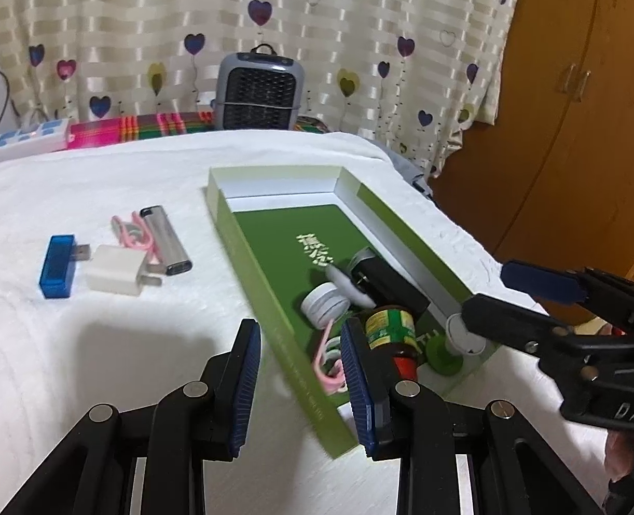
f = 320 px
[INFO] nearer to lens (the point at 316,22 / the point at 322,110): the point at 316,22
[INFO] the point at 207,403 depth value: 7.3 cm
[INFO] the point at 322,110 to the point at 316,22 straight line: 25.0 cm
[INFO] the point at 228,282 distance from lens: 22.2 cm
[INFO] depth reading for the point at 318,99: 77.1 cm
